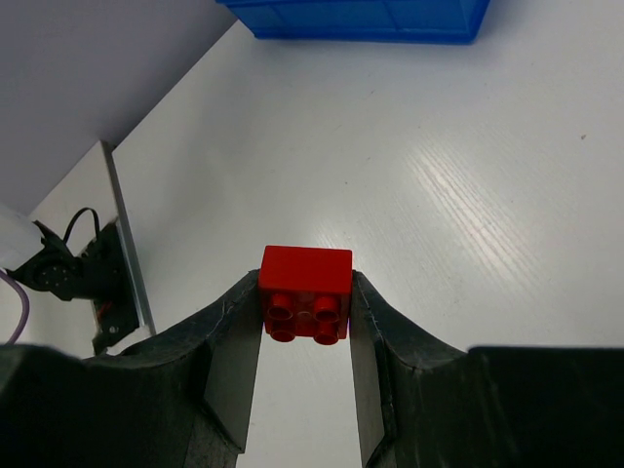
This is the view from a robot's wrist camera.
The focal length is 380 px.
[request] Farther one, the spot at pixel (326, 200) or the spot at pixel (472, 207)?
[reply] the spot at pixel (326, 200)
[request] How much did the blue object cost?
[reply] The photo doesn't show what the blue object cost, so I can't tell.
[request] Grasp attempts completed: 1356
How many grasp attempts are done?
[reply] 1356 grasp attempts have been completed.
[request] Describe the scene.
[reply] Two dark gripper fingers hold a small red toy brick above a pale, smooth surface. Part of a blue object shows at the top edge. On the left are a dark device, some cables and a grey background.
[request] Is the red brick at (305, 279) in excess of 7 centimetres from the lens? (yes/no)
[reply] yes
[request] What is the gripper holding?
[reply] A red toy brick.
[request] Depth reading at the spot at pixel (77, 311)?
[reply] 66.2 centimetres
